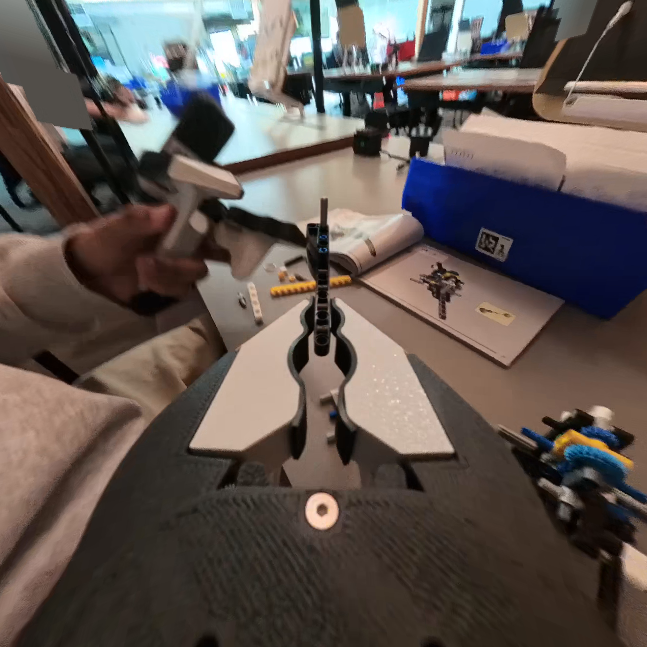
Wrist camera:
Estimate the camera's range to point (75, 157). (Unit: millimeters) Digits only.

1730

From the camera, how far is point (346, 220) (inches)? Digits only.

18

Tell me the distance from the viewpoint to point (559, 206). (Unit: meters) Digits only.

0.25

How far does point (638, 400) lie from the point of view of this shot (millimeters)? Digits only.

209

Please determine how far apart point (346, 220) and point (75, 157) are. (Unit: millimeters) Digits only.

2233

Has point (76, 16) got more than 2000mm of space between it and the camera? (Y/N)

Y

